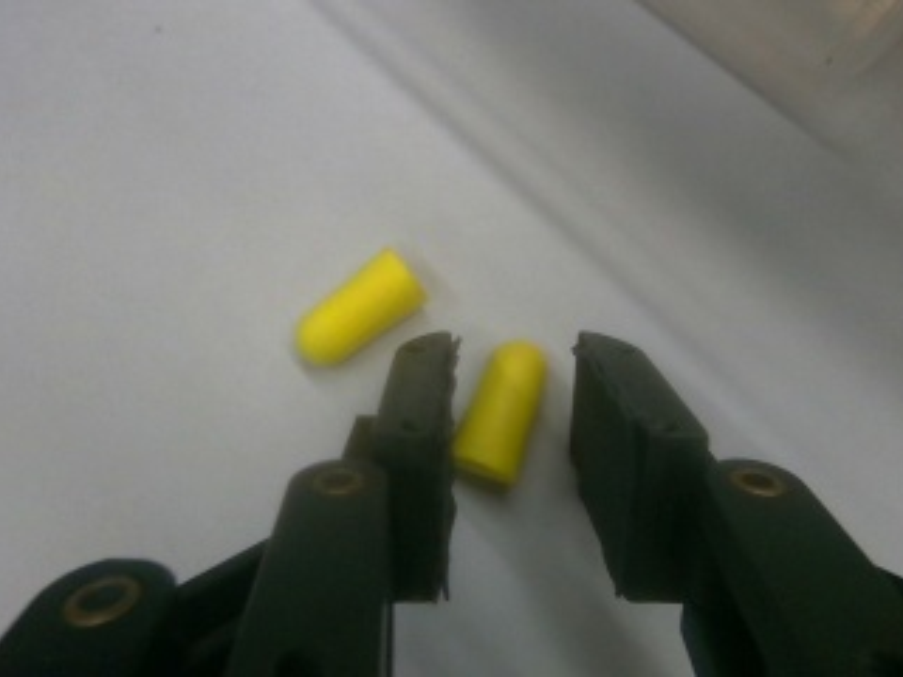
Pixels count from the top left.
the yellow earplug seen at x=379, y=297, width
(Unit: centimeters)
1.1
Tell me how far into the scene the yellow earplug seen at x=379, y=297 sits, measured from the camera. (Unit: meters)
0.111
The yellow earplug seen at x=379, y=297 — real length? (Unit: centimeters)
2.4
